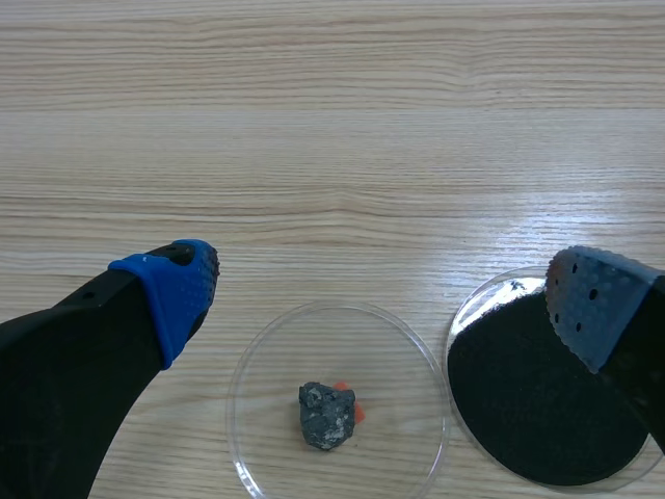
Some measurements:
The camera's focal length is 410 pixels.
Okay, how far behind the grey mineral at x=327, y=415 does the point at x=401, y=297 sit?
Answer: 4.0 cm
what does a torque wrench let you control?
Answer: It lets you control how much torque you put on a fastener.
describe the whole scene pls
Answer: A gripper's two fingers reach in from the left and right over a pale wood-grain surface. Below them are two clear round dishes, one with a rough dark grey lump and a bit of orange-red beside it, the other mostly filled with black material. The upper part of the surface is empty, with some light glare on the right.
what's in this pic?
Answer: Two gripper fingers over a light wood-grain surface, with a rock in one clear round dish and something black in another.
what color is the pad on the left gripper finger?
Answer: It's blue.
